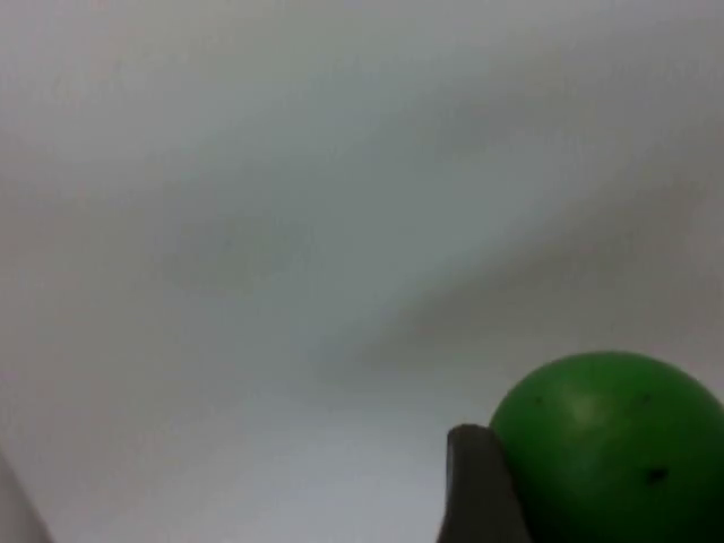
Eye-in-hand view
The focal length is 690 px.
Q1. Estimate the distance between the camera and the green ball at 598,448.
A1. I'd estimate 0.101 meters.

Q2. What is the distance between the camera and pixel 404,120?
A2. That's 0.223 meters.

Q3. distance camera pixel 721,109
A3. The camera is 0.216 meters from pixel 721,109.

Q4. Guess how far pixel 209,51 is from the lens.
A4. About 0.229 meters from the camera.

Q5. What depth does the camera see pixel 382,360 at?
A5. It's about 0.219 meters away.

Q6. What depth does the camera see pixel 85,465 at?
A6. Close to 0.223 meters.

